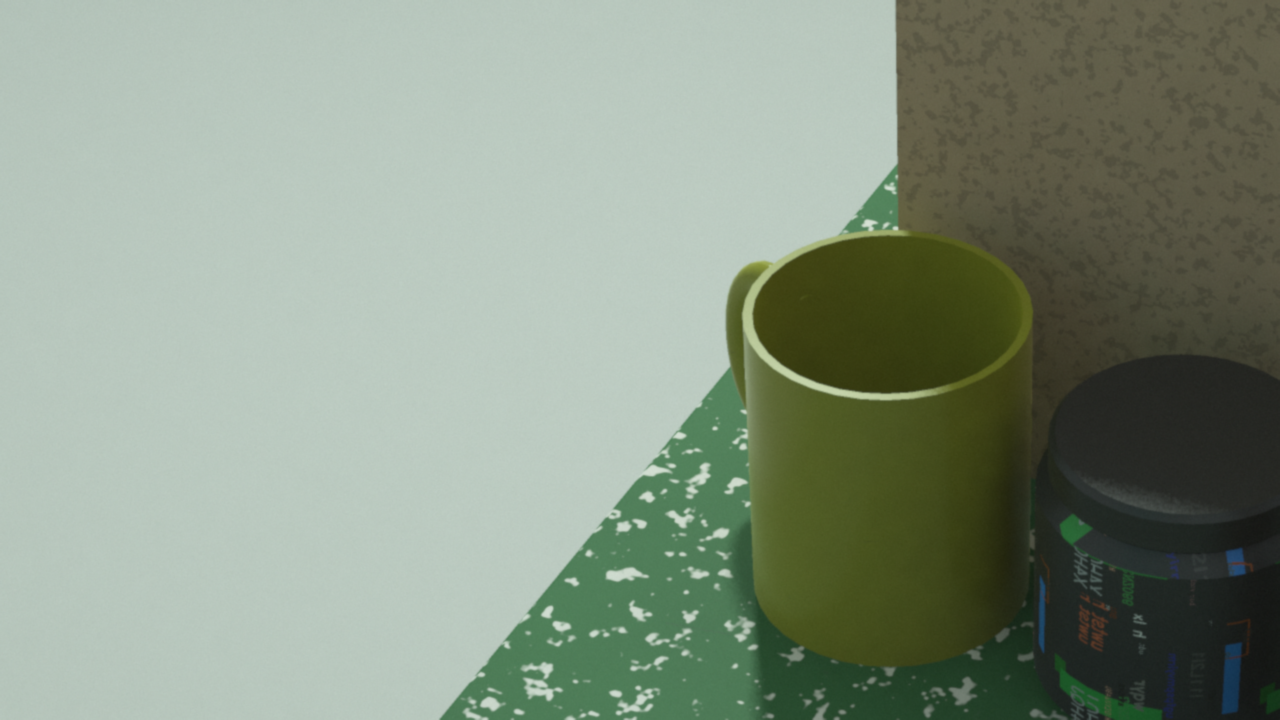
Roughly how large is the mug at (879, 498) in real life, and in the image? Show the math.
Physical size ≈ 13.8 cm
Endpoints: (879, 230), (879, 665)
Apparent size = 665 - 230 = 435 px
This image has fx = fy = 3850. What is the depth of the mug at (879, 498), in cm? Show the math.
Depth = focal length · physical size / apparent size = 3850 · 13.8 / 435 = 122.1 cm
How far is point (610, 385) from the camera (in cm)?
255.7
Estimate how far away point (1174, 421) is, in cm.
116.0
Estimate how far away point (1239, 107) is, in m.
1.172
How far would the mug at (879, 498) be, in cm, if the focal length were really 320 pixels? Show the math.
Depth = focal length · physical size / apparent size = 320 · 13.8 / 435 = 10.2 cm
